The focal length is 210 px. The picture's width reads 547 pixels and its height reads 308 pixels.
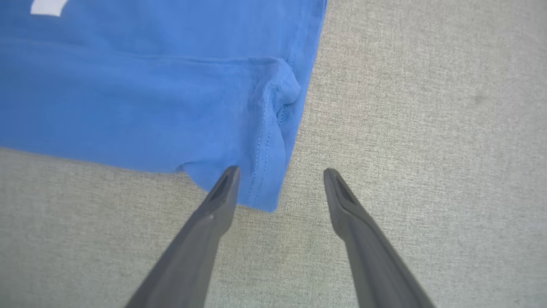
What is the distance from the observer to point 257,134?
0.127m

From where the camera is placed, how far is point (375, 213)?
0.462 feet

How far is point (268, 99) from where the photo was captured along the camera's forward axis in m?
0.128

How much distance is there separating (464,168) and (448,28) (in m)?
0.106

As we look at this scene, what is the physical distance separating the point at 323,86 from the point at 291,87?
2.6cm

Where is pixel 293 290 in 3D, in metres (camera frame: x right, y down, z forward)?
(0.014, 0.093, 0.140)

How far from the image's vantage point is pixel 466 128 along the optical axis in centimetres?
14.8

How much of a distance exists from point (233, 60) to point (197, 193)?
90 mm

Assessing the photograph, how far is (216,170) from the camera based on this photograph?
0.130 meters

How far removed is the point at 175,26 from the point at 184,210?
0.122 metres

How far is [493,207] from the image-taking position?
14.6 cm

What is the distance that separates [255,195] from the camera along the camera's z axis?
12.7 cm

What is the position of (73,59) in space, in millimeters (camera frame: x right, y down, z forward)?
(-129, -60, 130)

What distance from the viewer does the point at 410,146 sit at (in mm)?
144

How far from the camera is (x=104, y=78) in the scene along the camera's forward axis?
0.130m

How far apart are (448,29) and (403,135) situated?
0.093 meters

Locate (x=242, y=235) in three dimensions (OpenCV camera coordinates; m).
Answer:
(-0.020, 0.054, 0.139)

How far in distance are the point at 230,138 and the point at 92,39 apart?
0.377 feet
